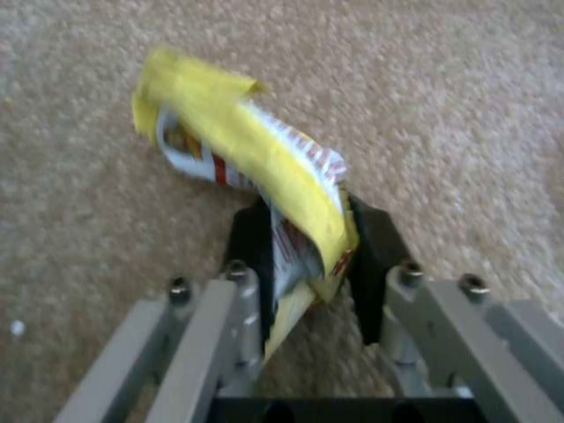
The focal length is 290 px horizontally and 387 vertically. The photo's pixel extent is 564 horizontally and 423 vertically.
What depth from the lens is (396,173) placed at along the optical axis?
139 mm

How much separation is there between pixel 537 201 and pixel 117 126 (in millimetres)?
206

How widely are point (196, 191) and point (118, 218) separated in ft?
0.103

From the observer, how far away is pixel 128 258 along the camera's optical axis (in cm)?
10.7

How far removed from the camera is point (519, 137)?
159 millimetres

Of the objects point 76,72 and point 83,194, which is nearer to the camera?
point 83,194

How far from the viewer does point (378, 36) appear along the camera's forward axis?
7.16 inches

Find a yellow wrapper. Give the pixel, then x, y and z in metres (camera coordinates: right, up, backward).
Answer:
[246, 141], at (-0.013, 0.018, -0.099)

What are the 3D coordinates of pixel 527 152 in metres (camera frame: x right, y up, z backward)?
(0.134, 0.024, -0.155)

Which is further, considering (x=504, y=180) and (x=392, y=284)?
(x=504, y=180)

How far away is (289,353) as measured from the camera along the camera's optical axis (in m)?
0.104

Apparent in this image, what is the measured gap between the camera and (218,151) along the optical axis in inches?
4.01

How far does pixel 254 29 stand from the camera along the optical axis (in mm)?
170

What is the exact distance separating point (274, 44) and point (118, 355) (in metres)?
0.145

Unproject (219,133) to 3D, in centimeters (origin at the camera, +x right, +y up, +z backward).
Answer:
(-2.2, 2.0, -10.0)

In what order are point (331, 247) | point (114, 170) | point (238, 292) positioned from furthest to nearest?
point (114, 170), point (331, 247), point (238, 292)

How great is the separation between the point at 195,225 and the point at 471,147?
14.5cm

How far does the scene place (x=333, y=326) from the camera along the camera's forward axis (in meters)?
0.109
